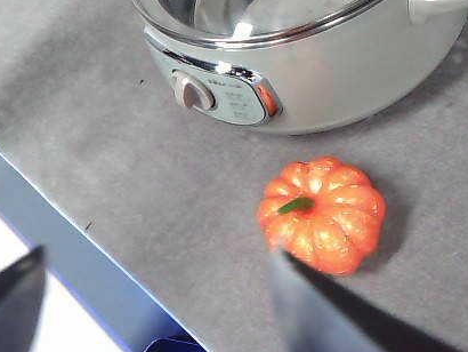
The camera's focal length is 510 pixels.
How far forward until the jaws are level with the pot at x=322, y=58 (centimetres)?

20.2 cm

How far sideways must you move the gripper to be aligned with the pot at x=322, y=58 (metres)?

0.101 m right

